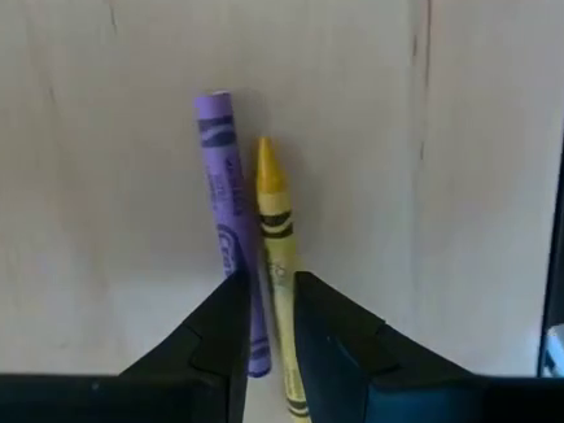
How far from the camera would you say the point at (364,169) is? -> About 11.5 centimeters.
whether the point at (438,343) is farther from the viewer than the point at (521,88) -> Yes.
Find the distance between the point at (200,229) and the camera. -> About 10.6 centimeters.
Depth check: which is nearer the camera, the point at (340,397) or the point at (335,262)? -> The point at (340,397).
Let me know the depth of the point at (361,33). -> About 10.4 centimeters.
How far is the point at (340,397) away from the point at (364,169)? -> About 6.2 centimeters.
